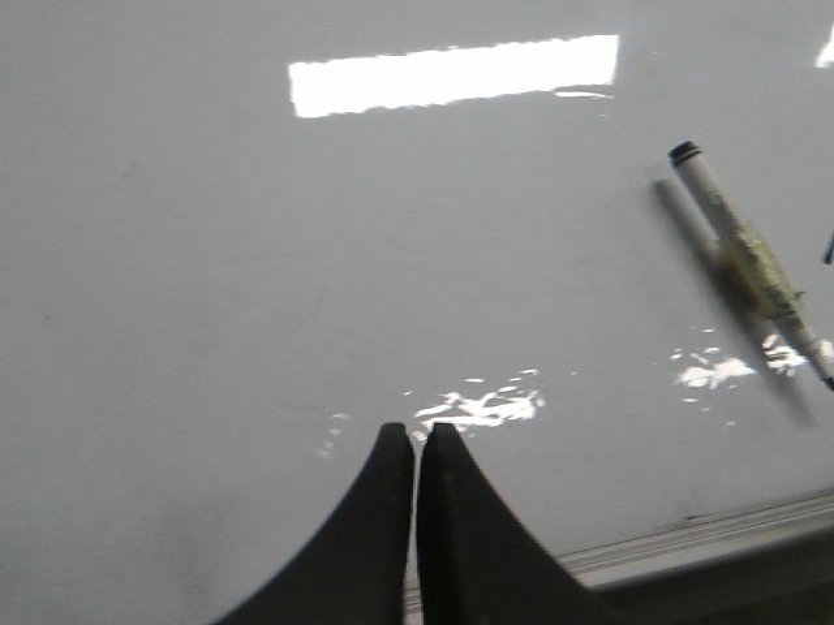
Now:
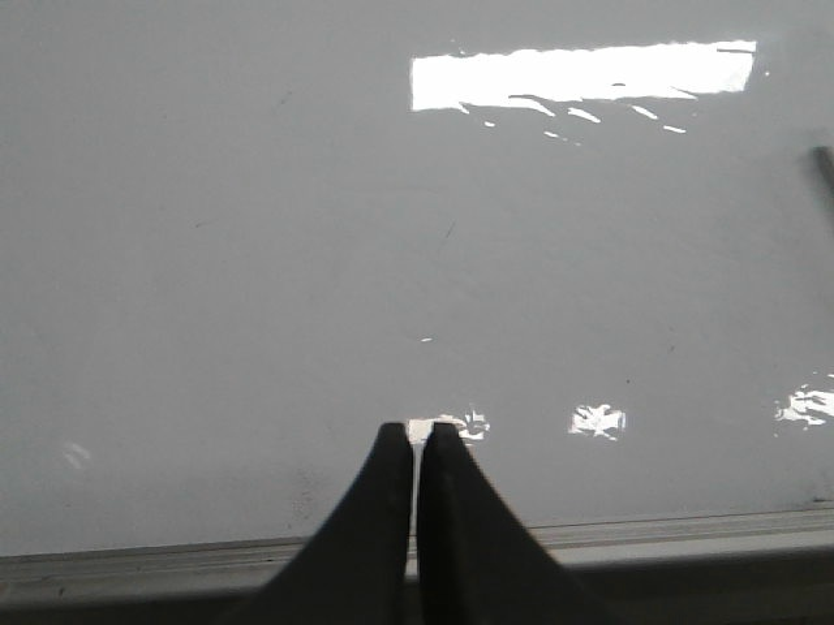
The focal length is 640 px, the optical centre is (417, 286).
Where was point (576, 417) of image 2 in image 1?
hidden
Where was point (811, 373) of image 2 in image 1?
[670, 399]
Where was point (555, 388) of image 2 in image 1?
hidden
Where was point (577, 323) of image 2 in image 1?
[456, 376]
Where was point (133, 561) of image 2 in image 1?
out of view
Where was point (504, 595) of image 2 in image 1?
on the gripper
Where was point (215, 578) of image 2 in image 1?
out of view
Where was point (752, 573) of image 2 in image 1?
[638, 599]
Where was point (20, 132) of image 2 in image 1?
out of view
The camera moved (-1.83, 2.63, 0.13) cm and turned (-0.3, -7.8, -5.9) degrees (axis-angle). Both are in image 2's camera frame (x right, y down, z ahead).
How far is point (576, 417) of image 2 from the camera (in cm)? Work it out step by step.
Same point in image 1: hidden, so can't triangulate
Depth ≈ 26.9 cm
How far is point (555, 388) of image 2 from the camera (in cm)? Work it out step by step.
Same point in image 1: hidden, so can't triangulate
Depth ≈ 27.2 cm
